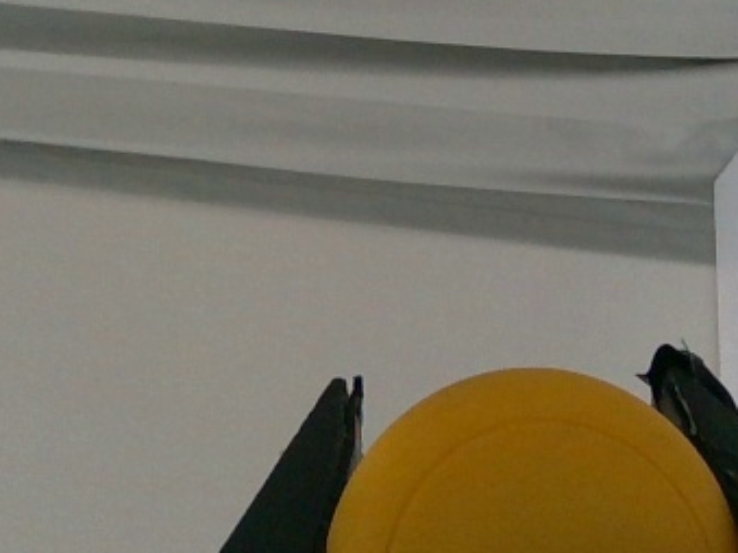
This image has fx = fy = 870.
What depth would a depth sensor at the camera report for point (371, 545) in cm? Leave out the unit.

7.3

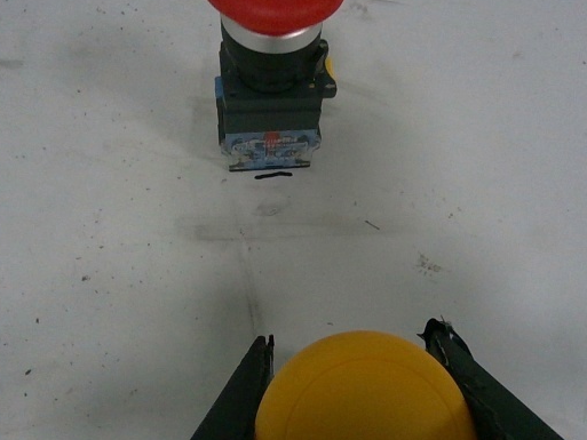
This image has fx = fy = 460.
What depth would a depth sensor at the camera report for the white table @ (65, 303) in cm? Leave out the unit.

15.0

